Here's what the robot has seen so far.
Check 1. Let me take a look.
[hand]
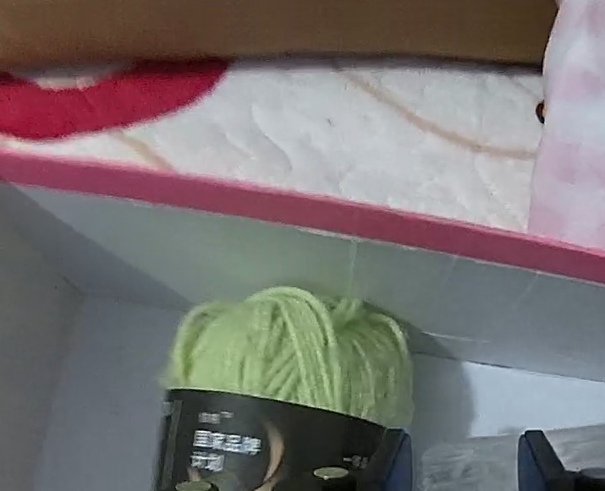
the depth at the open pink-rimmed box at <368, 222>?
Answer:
~15.9 centimeters
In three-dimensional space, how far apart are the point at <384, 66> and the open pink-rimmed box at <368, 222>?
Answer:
~15.8 centimeters
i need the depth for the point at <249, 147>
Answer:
~28.2 centimeters
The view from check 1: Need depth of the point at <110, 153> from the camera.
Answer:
~28.6 centimeters
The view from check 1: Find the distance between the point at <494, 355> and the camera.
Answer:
~23.1 centimeters
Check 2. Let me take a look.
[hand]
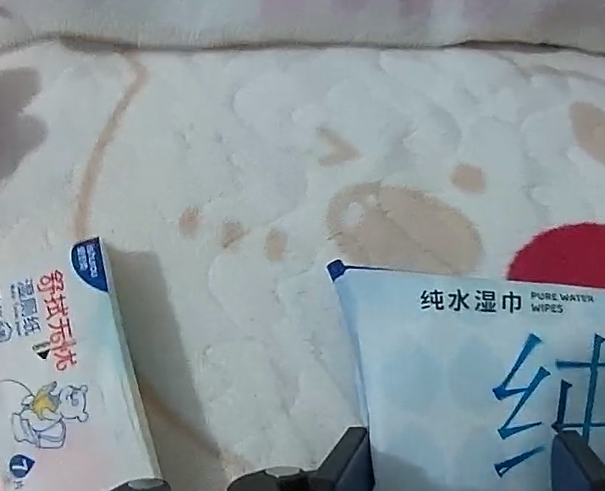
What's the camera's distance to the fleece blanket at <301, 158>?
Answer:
~20.9 centimeters
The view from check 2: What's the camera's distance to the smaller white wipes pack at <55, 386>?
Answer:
~15.0 centimeters
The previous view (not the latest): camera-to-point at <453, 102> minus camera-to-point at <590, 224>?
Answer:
~8.4 centimeters
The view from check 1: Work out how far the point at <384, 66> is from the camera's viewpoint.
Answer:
~29.4 centimeters
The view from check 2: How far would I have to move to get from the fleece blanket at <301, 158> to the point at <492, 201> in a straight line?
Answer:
~6.6 centimeters
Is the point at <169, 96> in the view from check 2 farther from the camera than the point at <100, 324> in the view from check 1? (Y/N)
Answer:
N
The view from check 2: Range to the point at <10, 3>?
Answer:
~20.8 centimeters
